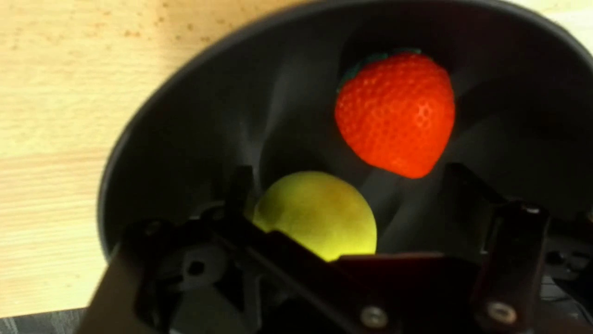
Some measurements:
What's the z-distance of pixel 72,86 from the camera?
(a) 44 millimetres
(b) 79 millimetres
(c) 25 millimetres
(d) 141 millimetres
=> d
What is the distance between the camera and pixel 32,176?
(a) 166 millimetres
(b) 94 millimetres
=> a
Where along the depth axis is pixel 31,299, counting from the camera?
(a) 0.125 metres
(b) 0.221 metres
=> b
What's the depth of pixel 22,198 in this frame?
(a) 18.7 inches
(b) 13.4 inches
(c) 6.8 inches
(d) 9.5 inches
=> c
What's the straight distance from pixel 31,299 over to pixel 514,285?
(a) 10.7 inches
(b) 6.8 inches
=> a
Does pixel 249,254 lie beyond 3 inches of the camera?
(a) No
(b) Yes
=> b
